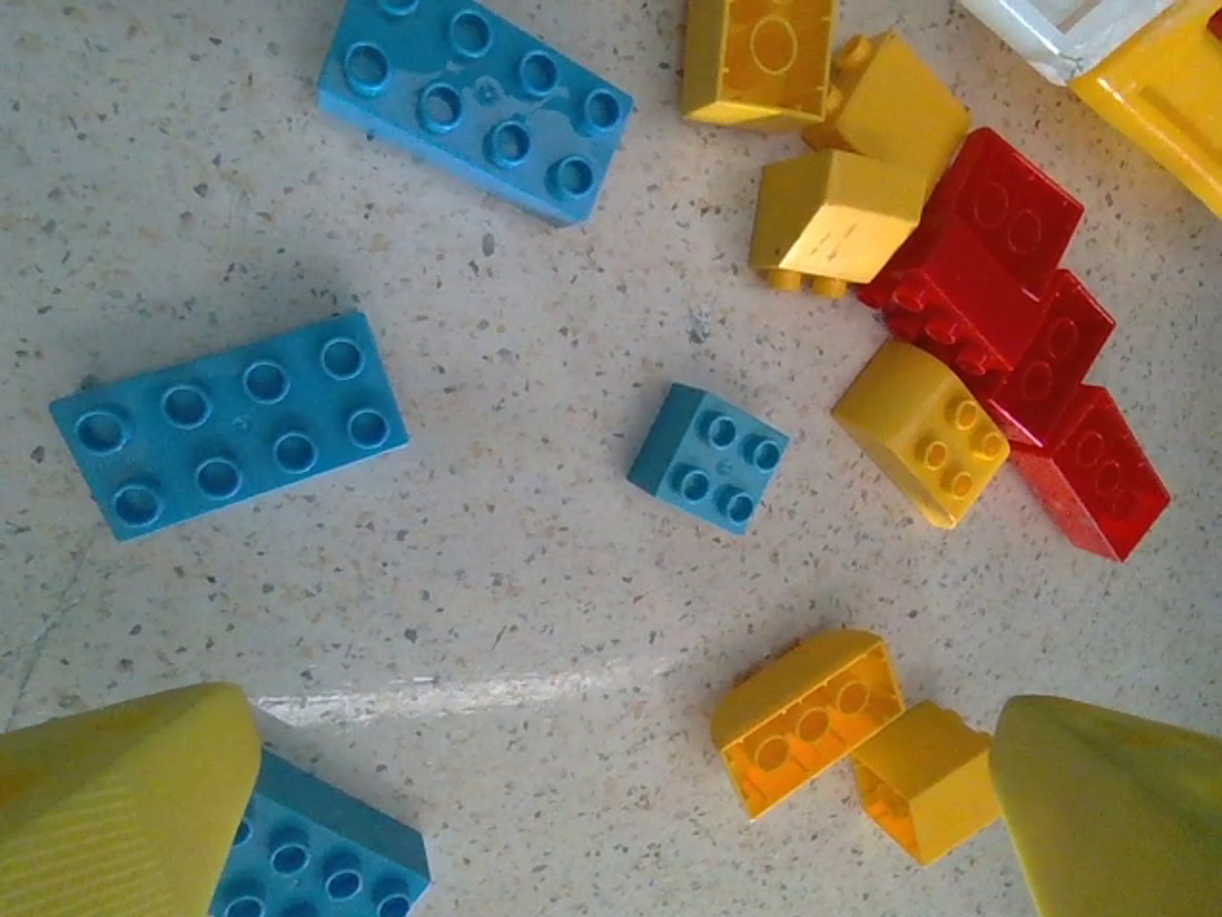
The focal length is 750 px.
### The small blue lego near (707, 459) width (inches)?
The small blue lego near (707, 459) is approximately 1.4 inches in width.

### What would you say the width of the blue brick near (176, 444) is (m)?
The blue brick near (176, 444) measures 0.031 metres across.

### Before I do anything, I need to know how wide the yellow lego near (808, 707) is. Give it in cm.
The yellow lego near (808, 707) has a width of 3.8 centimetres.

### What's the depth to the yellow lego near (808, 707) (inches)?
The distance between the lens and the yellow lego near (808, 707) is 9.2 inches.

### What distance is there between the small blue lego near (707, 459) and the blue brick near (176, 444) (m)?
The direct distance between the small blue lego near (707, 459) and the blue brick near (176, 444) works out to 0.126 metres.

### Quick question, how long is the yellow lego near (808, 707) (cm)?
The maximum extent of the yellow lego near (808, 707) is roughly 6.3 centimetres.

